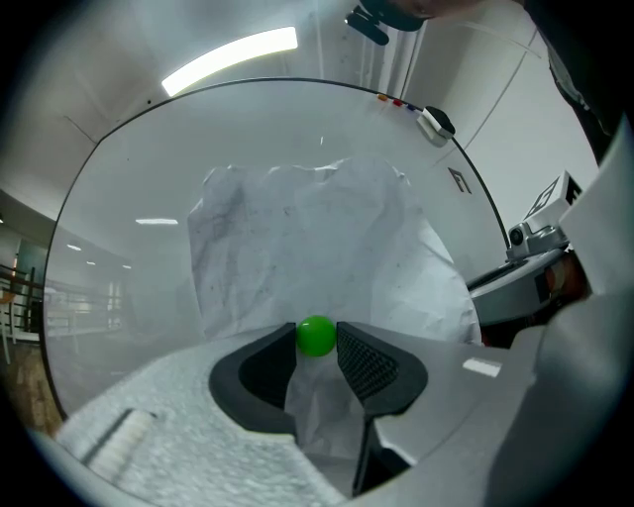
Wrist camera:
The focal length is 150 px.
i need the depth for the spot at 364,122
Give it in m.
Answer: It's about 0.210 metres away.
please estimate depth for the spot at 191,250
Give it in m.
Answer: Depth: 0.111 metres.
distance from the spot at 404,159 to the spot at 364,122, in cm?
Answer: That's roughly 10.4 centimetres.
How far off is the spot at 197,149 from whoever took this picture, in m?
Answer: Estimated at 0.143 metres.
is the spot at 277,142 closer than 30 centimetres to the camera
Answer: yes
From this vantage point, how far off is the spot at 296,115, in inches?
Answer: Somewhere near 7.4 inches.
